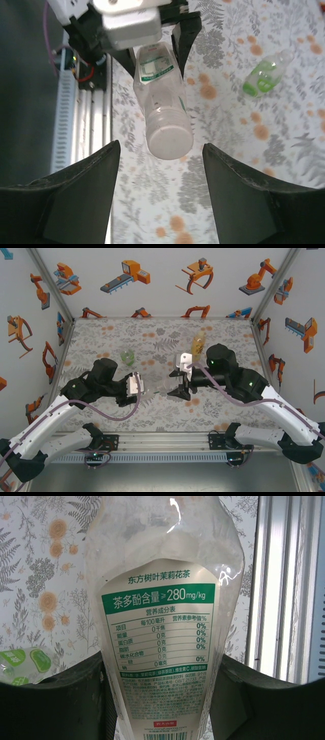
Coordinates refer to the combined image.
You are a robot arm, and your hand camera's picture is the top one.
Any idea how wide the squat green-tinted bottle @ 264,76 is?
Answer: The physical width of the squat green-tinted bottle @ 264,76 comes out to 6.1 cm.
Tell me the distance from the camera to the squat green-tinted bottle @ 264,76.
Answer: Measured from the camera, the squat green-tinted bottle @ 264,76 is 44.8 cm away.
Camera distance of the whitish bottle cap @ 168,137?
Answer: The photo places the whitish bottle cap @ 168,137 at a depth of 16.1 cm.
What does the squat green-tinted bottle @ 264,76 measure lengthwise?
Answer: At its longest, the squat green-tinted bottle @ 264,76 measures roughly 13.7 cm.
